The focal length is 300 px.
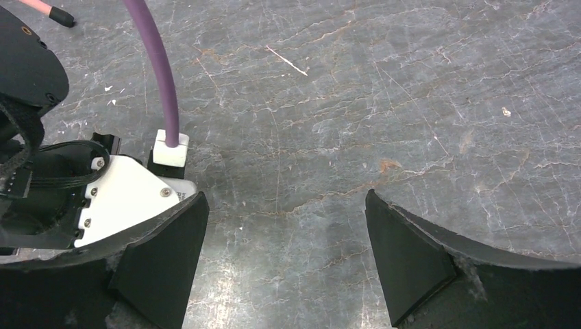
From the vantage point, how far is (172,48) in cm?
37.9

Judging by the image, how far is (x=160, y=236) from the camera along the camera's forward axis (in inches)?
3.72

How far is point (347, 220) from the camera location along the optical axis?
271 millimetres

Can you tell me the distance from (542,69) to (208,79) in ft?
1.15

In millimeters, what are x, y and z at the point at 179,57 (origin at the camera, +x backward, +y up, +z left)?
(-372, 137, 138)

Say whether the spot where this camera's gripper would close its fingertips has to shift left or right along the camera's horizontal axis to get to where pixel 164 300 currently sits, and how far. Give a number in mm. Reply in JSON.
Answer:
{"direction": "left", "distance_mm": 40}

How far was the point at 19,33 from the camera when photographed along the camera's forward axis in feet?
0.44

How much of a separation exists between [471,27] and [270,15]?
22.9 centimetres

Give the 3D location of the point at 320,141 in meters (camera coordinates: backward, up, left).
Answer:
(-0.302, 0.024, -0.032)

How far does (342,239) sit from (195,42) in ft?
0.98

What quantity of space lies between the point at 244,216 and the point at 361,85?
18.4 cm

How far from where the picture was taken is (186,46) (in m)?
0.38

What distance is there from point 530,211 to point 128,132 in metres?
0.41

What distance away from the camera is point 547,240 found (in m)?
0.24

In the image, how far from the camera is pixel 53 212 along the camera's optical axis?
0.18 m

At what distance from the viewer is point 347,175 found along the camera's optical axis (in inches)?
11.22

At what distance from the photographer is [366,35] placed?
33.6cm

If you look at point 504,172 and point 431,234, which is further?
point 504,172

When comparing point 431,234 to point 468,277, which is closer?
point 468,277

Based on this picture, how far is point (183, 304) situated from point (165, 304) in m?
0.02

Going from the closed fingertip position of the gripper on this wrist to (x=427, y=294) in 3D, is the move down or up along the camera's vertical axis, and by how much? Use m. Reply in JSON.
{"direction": "down", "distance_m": 0.020}

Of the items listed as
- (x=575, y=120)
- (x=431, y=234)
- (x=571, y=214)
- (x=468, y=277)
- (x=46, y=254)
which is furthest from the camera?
(x=46, y=254)

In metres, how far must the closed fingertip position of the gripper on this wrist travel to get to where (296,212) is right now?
0.14

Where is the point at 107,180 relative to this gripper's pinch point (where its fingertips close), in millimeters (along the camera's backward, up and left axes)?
(-42, 7, 117)

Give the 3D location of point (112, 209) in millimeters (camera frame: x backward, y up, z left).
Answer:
(-185, -27, 111)

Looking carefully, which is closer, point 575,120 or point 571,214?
point 571,214

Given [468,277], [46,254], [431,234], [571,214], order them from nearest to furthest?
[468,277], [431,234], [571,214], [46,254]
